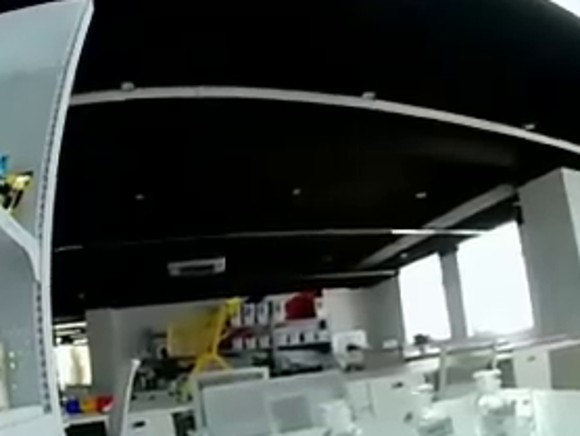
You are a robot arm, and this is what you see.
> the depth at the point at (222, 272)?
About 21.1ft
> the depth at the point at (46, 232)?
About 3.3ft
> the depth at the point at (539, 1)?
About 6.2ft
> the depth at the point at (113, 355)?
About 18.4ft
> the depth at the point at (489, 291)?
About 16.8ft
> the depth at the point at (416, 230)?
About 18.2ft
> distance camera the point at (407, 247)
About 18.6ft
